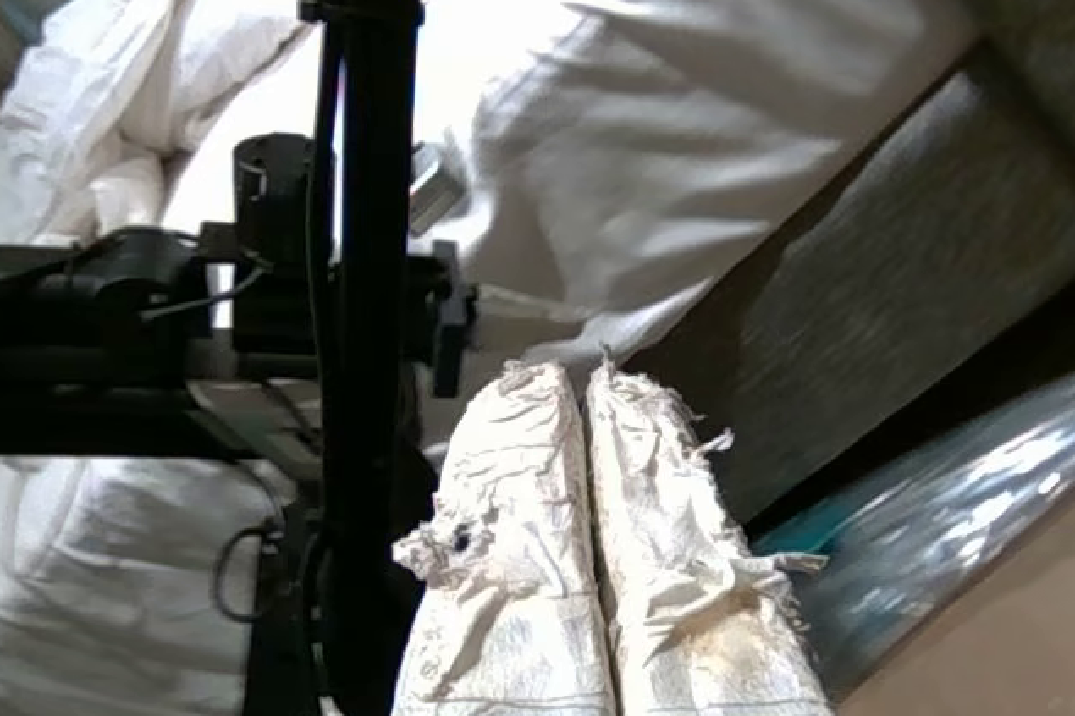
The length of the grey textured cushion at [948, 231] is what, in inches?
Roughly 13.0 inches.
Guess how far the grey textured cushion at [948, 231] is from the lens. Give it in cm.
Roughly 81.9 centimetres.
